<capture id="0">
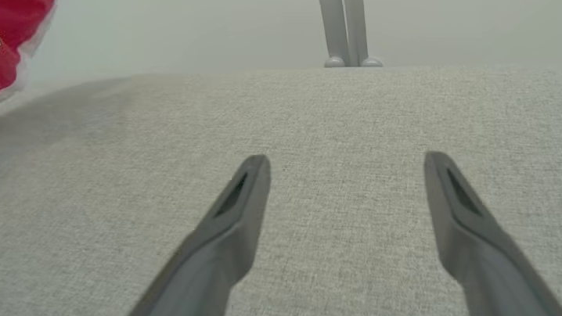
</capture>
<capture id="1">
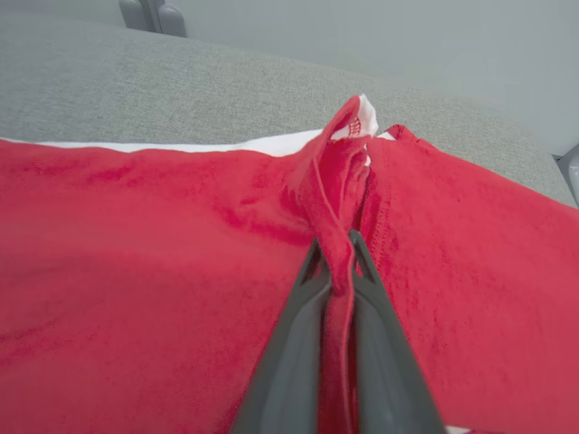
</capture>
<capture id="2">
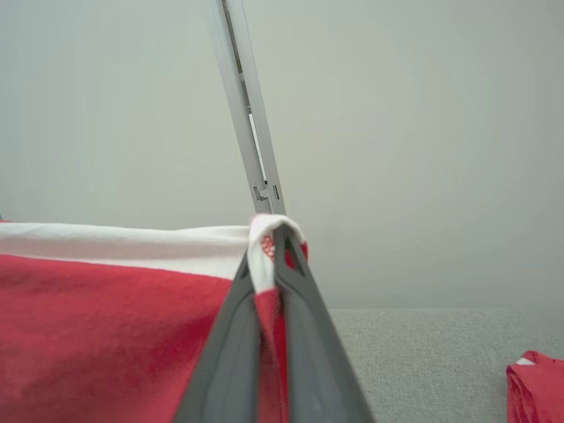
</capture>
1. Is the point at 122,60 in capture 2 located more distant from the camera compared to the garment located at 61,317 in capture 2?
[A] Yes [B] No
A
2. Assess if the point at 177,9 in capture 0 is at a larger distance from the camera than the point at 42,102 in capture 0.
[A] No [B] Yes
B
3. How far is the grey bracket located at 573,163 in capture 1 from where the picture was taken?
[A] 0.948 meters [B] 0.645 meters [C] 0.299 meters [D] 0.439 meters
B
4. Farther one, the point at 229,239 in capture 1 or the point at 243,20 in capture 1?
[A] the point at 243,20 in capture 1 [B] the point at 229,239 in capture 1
A
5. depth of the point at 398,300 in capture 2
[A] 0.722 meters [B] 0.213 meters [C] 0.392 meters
A
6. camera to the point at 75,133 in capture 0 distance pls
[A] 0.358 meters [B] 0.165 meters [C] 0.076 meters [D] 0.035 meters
A
